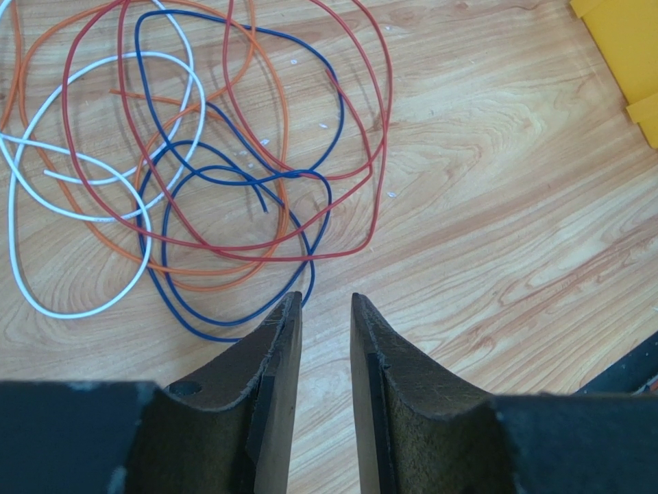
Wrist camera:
the worktop at <521, 205> distance from the surface at <282, 58>:
17.5 centimetres
the surface at <618, 369> distance from the surface at <9, 125>:
38.8 centimetres
the surface at <381, 104> distance from the surface at <476, 66>:
8.4 centimetres
the surface at <192, 344> distance from the surface at <86, 52>:
15.1 centimetres
lens-to-surface at <192, 344> distance:
21.0 centimetres
deeper of the worktop at <521, 205> and the surface at <9, 125>:
The worktop at <521, 205>
farther from viewpoint the surface at <476, 66> vs the surface at <282, 58>:
The surface at <476, 66>
